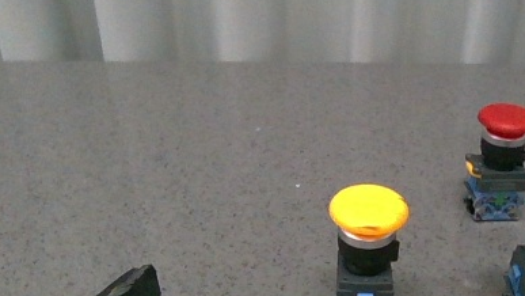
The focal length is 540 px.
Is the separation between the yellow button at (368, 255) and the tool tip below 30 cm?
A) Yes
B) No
A)

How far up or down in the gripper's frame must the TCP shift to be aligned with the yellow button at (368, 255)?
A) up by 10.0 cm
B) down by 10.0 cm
B)

